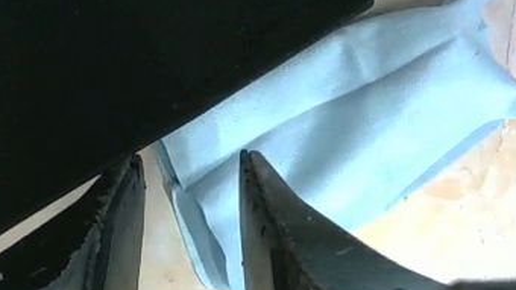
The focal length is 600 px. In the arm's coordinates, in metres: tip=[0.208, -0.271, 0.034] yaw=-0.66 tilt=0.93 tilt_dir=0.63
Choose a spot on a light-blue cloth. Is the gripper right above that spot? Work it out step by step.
Light-blue cloth: at (368, 113)
Where the gripper would land: (165, 158)
Error right in the picture ≈ 0.063 m
Error up in the picture ≈ 0.012 m
Picture right, in the arm's axes = (cos(yaw), sin(yaw)) = (cos(-0.66), sin(-0.66)) = (0.790, -0.613)
Picture up, in the arm's axes = (-sin(yaw), cos(yaw)) = (0.613, 0.790)
Move = error right · picture right + error up · picture up = 0.063 · (0.790, -0.613) + 0.012 · (0.613, 0.790) = (0.057, -0.029) m
Target = tip + move = (0.208, -0.271) + (0.057, -0.029) = (0.265, -0.300) m
Distance to move = √(0.057² + (-0.029)²) = 0.064 m
Lined up (within 0.02 m)? 0.064 ≥ 0.02, so no
